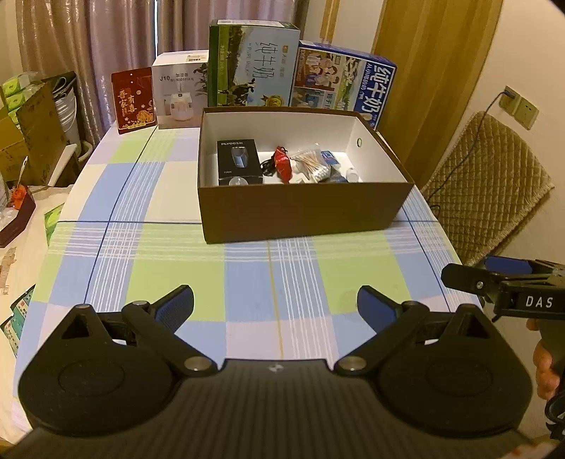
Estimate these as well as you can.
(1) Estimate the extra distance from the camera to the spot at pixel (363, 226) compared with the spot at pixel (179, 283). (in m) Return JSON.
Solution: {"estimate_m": 0.093}
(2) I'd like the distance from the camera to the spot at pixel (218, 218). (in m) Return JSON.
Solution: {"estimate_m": 0.372}
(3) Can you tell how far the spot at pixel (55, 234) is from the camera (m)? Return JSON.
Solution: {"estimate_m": 0.372}
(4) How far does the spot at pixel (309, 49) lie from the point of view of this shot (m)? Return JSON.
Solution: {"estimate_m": 0.546}
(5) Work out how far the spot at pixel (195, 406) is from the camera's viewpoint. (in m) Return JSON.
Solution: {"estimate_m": 0.044}
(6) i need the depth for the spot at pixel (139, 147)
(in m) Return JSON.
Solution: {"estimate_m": 0.560}
